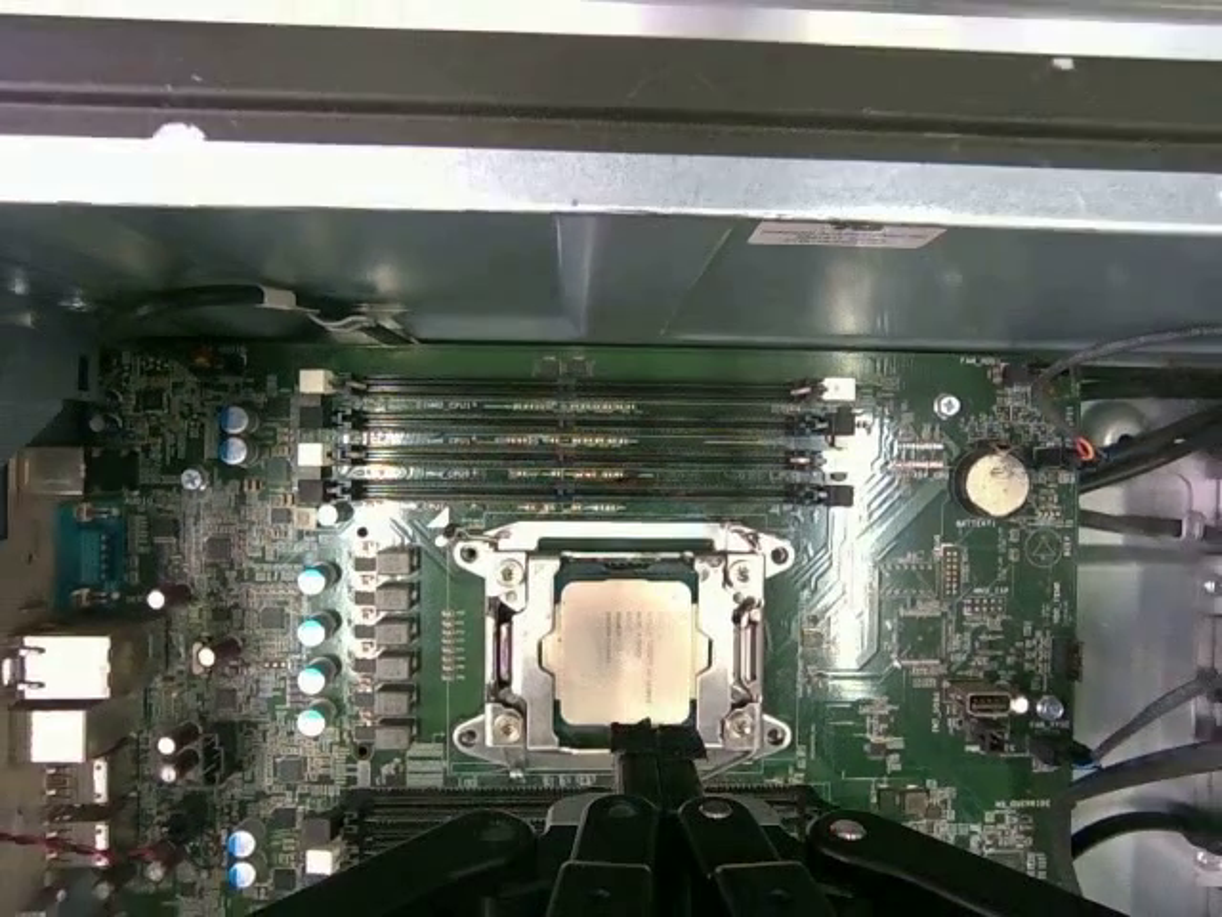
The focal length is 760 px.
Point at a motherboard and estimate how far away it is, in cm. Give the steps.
Pixel: (375, 583)
Opposite edges: (44, 629), (1074, 629)
Size in pixels = 1074 − 44 = 1030 px
Physical size ≈ 30.5 cm
Distance from the camera = focal length × physical size / size in pixels = 760 × 30.5 / 1030 = 22.5 cm
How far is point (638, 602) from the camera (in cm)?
22.5
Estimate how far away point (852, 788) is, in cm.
23.8
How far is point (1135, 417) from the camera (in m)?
0.254
